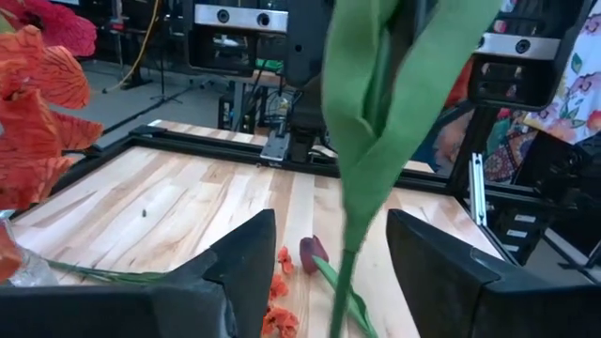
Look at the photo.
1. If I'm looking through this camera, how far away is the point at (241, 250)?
Around 7.4 centimeters
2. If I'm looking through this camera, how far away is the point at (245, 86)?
Around 204.9 centimeters
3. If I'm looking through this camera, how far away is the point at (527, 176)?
Around 255.5 centimeters
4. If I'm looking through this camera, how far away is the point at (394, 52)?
Around 7.3 centimeters
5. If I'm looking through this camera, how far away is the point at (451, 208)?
Around 62.7 centimeters
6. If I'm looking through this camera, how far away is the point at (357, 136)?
Around 7.4 centimeters
